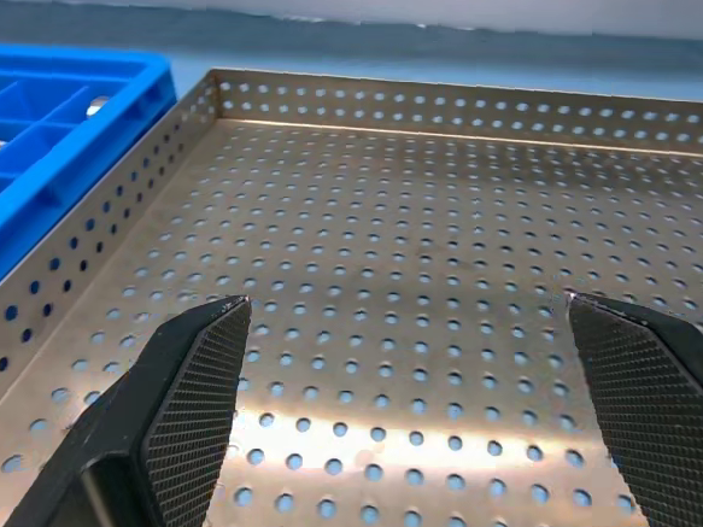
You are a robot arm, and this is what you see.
Q: closer one? the spot at column 192, row 376 / the spot at column 77, row 188
(a) the spot at column 192, row 376 (b) the spot at column 77, row 188
A: (a) the spot at column 192, row 376
Q: Report the depth value at the spot at column 16, row 5.
(a) 75cm (b) 111cm
A: (a) 75cm
Q: Straight-line distance, the spot at column 77, row 188 to the spot at column 668, row 332?
(a) 49cm (b) 136cm (c) 29cm (d) 81cm
A: (c) 29cm
Q: depth of the spot at column 668, row 332
(a) 8cm (b) 3cm
A: (a) 8cm
Q: Estimate the camera's range to the spot at column 429, row 6.
(a) 71cm (b) 170cm (c) 110cm
A: (a) 71cm
Q: In terms of distance to the camera, which is greater: the spot at column 651, row 151 or the spot at column 562, row 256?
(a) the spot at column 651, row 151 (b) the spot at column 562, row 256
A: (a) the spot at column 651, row 151
Q: Please determine how far apart the spot at column 651, row 151 and the spot at column 16, row 5 are.
(a) 92cm (b) 21cm (c) 44cm (d) 10cm
A: (a) 92cm
